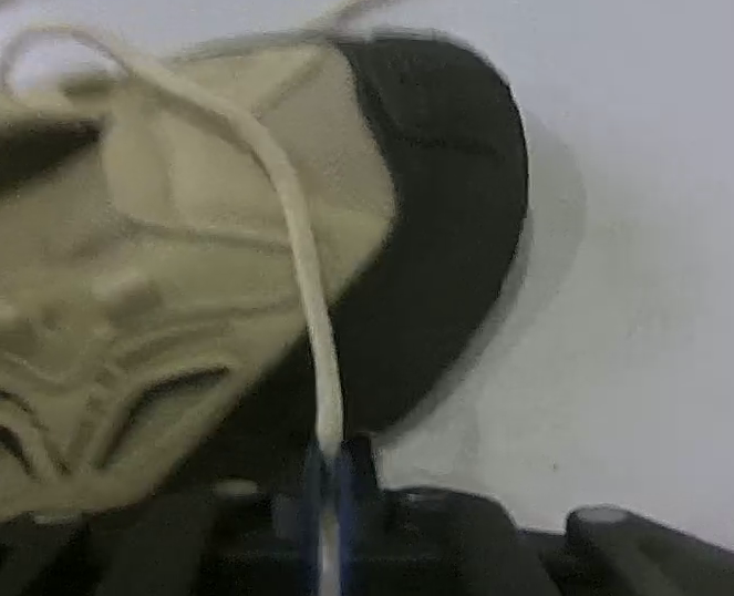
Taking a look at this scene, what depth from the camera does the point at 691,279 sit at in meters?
0.216

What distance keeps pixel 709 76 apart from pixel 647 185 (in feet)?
0.154

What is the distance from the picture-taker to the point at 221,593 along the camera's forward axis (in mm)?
89

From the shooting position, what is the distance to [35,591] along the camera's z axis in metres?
0.073

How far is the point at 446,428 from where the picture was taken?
0.212 meters

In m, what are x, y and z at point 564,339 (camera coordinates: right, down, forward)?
(0.053, 0.011, 0.216)

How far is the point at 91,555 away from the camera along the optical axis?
0.085 m

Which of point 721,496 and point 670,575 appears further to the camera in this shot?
point 721,496

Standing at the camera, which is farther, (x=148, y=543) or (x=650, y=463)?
(x=650, y=463)

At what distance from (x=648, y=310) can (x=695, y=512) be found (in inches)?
2.20

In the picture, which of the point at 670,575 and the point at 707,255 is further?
the point at 707,255

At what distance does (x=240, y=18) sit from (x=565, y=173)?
12.6cm

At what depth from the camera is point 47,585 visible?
0.247 ft

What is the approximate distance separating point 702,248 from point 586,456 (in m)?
0.068

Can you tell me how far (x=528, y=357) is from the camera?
0.216 m

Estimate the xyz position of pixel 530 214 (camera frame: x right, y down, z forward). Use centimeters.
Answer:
(4.6, -2.4, 22.9)

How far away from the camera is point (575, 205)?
0.229m
